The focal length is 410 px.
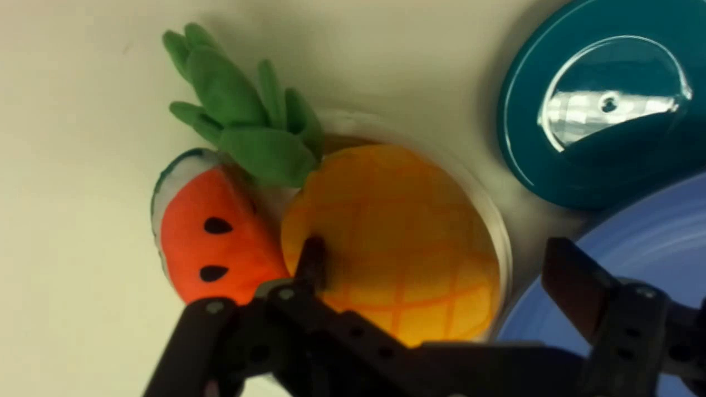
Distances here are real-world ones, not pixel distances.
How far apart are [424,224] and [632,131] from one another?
0.349ft

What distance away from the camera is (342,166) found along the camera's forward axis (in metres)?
0.167

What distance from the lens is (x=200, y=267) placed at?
179 mm

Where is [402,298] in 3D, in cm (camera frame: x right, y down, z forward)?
(1.9, 3.9, 16.0)

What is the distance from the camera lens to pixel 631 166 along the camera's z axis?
0.187m

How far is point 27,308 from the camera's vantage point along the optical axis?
271 millimetres

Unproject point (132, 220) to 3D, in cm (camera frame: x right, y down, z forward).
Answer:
(-12.8, 1.3, 23.7)

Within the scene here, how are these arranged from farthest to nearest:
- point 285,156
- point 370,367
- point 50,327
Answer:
point 50,327, point 285,156, point 370,367

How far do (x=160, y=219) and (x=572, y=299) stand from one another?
163mm

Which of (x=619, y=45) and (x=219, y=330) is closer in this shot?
(x=219, y=330)

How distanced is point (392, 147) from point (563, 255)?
7.5 cm

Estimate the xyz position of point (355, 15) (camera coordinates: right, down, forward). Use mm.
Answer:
(1, -82, 185)

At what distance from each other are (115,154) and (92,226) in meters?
0.051

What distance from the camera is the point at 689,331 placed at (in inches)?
4.32

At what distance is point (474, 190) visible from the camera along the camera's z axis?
7.44 inches

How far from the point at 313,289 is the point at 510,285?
12.0 centimetres

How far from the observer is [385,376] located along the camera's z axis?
0.257 ft

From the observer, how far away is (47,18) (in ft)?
0.660

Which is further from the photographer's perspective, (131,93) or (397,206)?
(131,93)

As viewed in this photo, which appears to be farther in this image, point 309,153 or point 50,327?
point 50,327

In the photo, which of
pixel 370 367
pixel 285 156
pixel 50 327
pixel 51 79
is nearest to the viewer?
pixel 370 367

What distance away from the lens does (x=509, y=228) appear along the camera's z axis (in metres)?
0.211

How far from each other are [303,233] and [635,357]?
11.5cm
